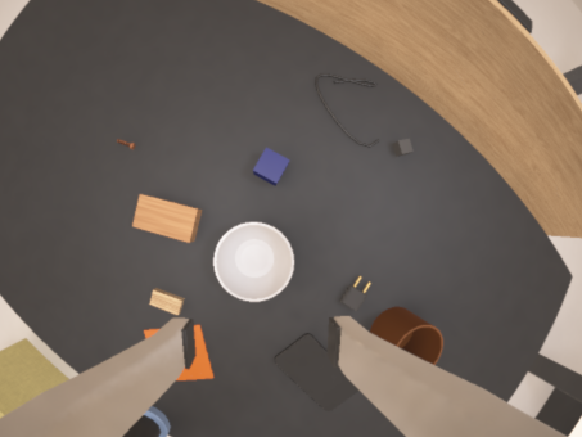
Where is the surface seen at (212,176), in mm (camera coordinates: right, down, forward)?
(-115, -62, 407)

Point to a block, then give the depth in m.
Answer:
(270,166), 0.379 m

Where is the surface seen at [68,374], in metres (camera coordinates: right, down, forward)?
(-1.183, 0.859, 1.042)

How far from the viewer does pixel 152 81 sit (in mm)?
396

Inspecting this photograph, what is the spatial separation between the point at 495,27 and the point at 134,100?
60.9cm

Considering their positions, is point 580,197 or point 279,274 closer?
point 279,274

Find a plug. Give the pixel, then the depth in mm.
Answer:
[355, 296], 414 mm

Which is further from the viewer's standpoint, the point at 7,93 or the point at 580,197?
the point at 580,197

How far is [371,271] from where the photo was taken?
1.416 ft

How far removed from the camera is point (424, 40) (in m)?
0.44

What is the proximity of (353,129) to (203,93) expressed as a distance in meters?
0.24

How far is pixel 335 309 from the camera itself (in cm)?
42.6

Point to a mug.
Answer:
(402,324)

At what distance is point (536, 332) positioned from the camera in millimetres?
482

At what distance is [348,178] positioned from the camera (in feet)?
1.40

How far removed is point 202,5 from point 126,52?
6.40 inches

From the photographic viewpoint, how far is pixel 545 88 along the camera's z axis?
12.81 inches

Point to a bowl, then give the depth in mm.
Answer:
[253,261], 409 mm

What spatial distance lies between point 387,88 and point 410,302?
14.26 inches

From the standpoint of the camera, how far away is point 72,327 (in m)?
0.38
